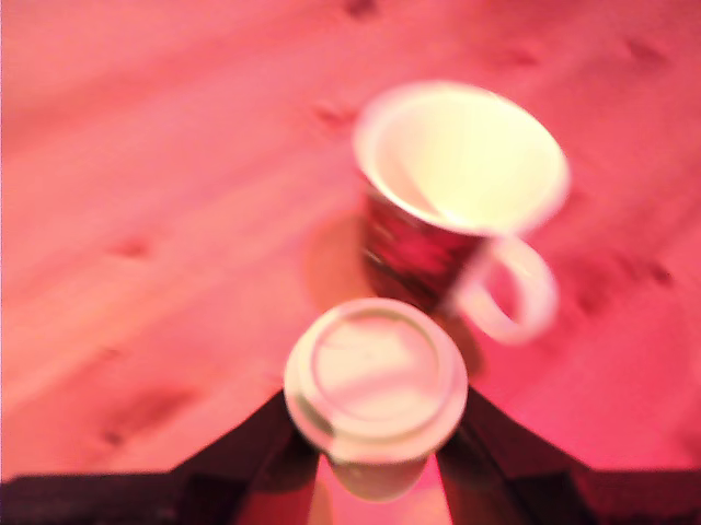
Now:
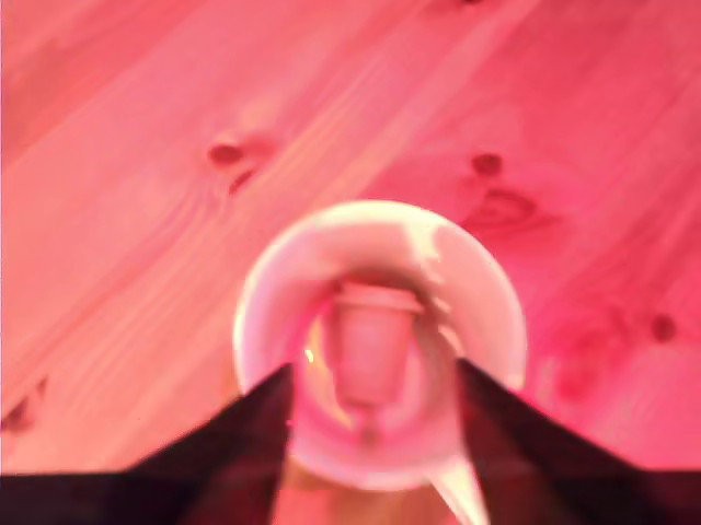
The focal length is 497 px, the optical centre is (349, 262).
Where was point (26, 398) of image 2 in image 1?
[144, 235]
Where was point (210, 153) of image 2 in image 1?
[313, 110]
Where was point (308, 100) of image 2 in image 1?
[389, 91]
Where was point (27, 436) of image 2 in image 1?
[138, 260]
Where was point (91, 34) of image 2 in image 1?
[236, 31]
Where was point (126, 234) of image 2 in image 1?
[242, 147]
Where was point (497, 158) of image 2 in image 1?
hidden
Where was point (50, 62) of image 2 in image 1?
[204, 41]
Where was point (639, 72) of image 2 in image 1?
[638, 114]
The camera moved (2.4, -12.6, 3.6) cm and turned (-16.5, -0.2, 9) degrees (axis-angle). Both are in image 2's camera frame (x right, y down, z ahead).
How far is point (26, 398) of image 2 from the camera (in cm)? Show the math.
Same point in image 1: (144, 235)
Lens distortion: small
Without the rotation = (144, 235) rotated by (16.5, 0.2, -9) degrees = (123, 121)
Shift in y = 121 - 398 = -277 px
Pixels from centre = 121 - 262 = -141 px
Depth = (focal length · move down - pixels from centre · move ahead) / shift = (497 · (-12.6) - (-141) · 3.6) / (-277) = (-6262.2 - (-507.6)) / (-277) = -5754.6 / (-277) = 20.8 cm
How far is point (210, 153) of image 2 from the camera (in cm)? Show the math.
Same point in image 1: (313, 110)
Lens distortion: small
Without the rotation = (313, 110) rotated by (16.5, 0.2, -9) degrees = (271, -57)
Shift in y = -57 - 153 = -210 px
Pixels from centre = -57 - 262 = -319 px
Depth = (focal length · move down - pixels from centre · move ahead) / shift = (497 · (-12.6) - (-319) · 3.6) / (-210) = (-6262.2 - (-1148.4)) / (-210) = -5113.8 / (-210) = 24.4 cm
